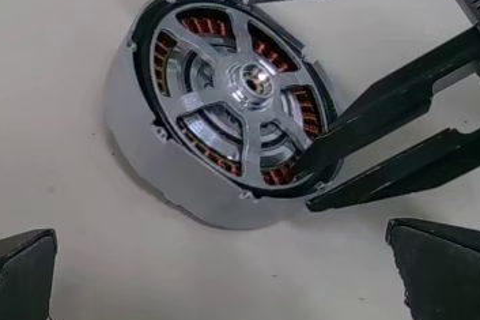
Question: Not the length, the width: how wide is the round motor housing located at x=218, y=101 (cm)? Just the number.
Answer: 8.0

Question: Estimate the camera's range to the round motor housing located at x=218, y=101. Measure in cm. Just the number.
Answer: 18.0

